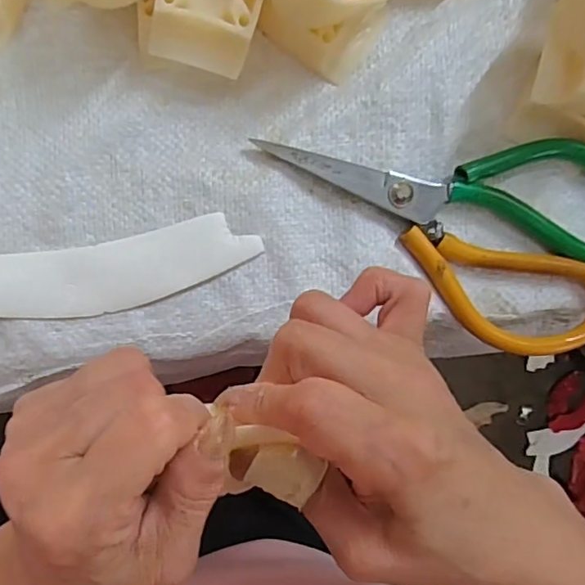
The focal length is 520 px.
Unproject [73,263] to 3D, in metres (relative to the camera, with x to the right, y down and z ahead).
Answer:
(-0.110, -0.015, 0.248)

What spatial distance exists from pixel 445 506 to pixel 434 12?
0.806 ft

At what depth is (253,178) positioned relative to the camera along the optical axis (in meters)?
0.27

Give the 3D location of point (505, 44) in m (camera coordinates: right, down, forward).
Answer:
(0.098, -0.119, 0.306)

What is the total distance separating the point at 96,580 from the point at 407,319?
14.4 centimetres

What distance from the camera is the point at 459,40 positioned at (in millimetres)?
300

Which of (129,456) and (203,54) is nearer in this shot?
(129,456)

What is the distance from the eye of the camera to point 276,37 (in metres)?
0.28

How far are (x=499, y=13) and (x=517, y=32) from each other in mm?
13

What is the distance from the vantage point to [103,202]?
0.26 m

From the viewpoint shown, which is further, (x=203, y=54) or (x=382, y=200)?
(x=382, y=200)

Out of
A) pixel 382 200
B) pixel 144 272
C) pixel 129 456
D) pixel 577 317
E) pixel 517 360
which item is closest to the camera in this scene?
pixel 129 456

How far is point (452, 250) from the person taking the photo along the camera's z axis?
0.944ft

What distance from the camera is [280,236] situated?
0.896 ft

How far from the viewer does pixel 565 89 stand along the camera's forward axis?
28.4 cm

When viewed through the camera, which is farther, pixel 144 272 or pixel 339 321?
pixel 144 272

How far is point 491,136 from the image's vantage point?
30.5 cm

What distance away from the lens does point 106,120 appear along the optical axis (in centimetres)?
26.0

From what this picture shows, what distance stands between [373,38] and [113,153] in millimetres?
141

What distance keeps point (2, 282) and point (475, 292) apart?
9.44 inches

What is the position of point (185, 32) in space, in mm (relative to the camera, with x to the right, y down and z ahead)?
(-51, -116, 246)

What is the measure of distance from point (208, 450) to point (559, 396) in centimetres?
108.3

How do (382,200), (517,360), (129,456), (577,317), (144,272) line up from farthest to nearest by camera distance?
(517,360), (577,317), (382,200), (144,272), (129,456)
